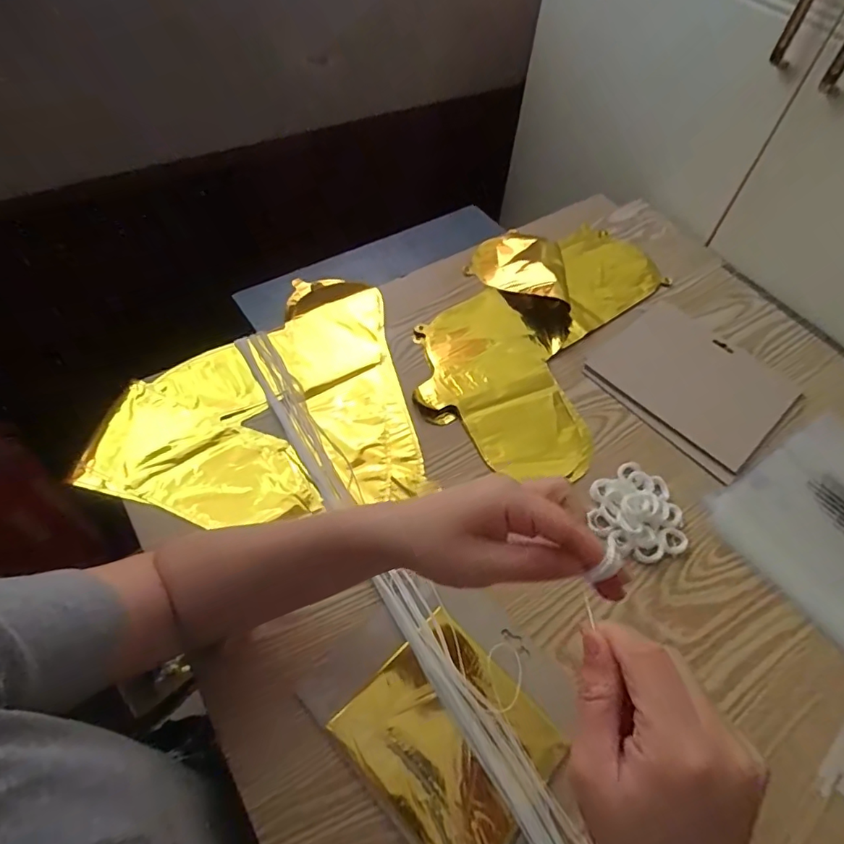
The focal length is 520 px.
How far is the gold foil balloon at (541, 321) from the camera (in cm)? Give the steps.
Endpoints: (588, 227), (489, 469)
True span ≈ 31.3 cm
Span in the image = sqrt((588 - 489)^2 + (469 - 227)^2) = 261 px
Depth = focal length * true span / span in the image = 520 * 31.3 / 261 = 62.4 cm
